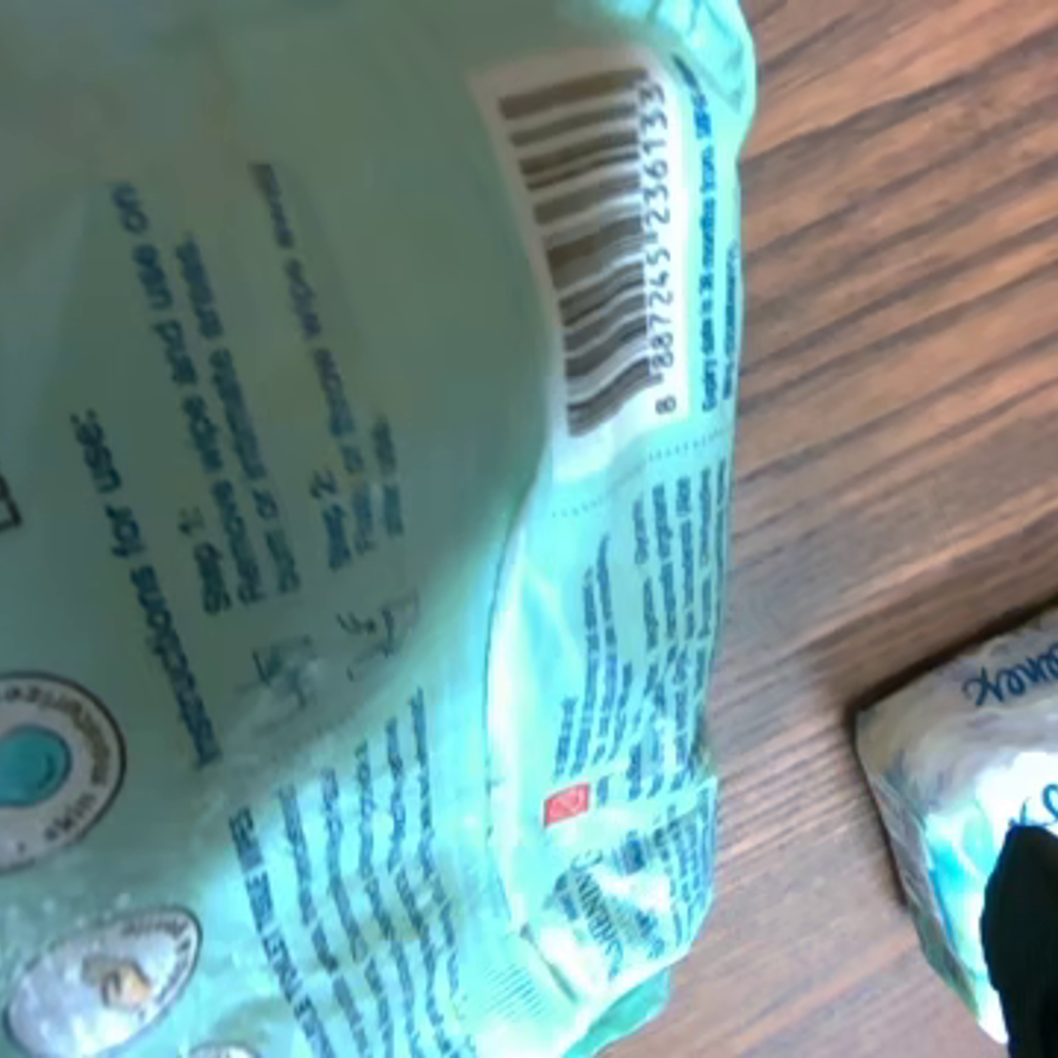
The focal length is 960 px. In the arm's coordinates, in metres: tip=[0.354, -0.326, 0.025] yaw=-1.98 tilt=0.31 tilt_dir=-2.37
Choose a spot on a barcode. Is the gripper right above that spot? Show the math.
Barcode: at (583, 116)
Where the gripper would land: (479, 674)
Error right in the picture ≈ 0.005 m
Error up in the picture ≈ 0.068 m
Picture right, in the arm's axes = (cos(yaw), sin(yaw)) = (cos(-1.98), sin(-1.98)) = (-0.398, -0.917)
Picture up, in the arm's axes = (-sin(yaw), cos(yaw)) = (0.917, -0.398)
Move = error right * picture right + error up * picture up = 0.005 * (-0.398, -0.917) + 0.068 * (0.917, -0.398) = (0.060, -0.032) m
New position = tip + move = (0.354, -0.326) + (0.060, -0.032) = (0.414, -0.358) m
Distance to move = sqrt(0.060^2 + (-0.032)^2) = 0.068 m
Lined up (within 0.02 m)? 0.068 >= 0.02, so no
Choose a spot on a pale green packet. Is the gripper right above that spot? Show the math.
Pale green packet: at (177, 321)
Where the gripper would land: (479, 674)
Error right in the picture ≈ -0.023 m
Error up in the picture ≈ 0.059 m
Picture right, in the arm's axes = (cos(yaw), sin(yaw)) = (cos(-1.98), sin(-1.98)) = (-0.398, -0.917)
Picture up, in the arm's axes = (-sin(yaw), cos(yaw)) = (0.917, -0.398)
Move = error right * picture right + error up * picture up = -0.023 * (-0.398, -0.917) + 0.059 * (0.917, -0.398) = (0.063, -0.002) m
New position = tip + move = (0.354, -0.326) + (0.063, -0.002) = (0.417, -0.328) m
Distance to move = sqrt(0.063^2 + (-0.002)^2) = 0.063 m
Lined up (within 0.02 m)? 0.063 >= 0.02, so no
